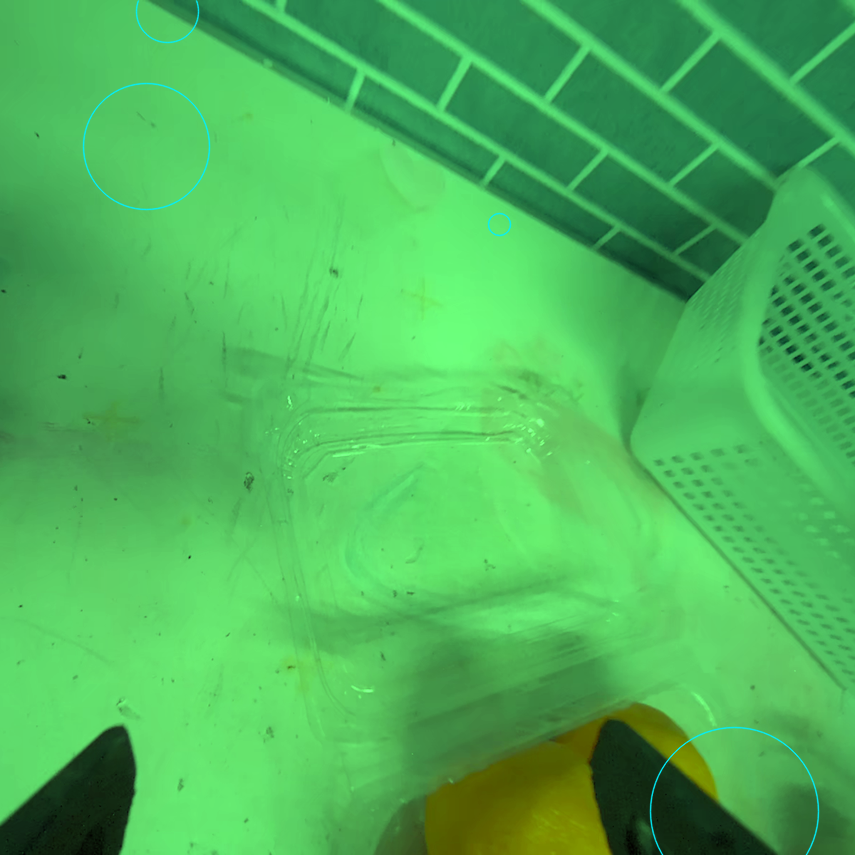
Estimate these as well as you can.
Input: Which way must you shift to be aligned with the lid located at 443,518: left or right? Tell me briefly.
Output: The answer is right.
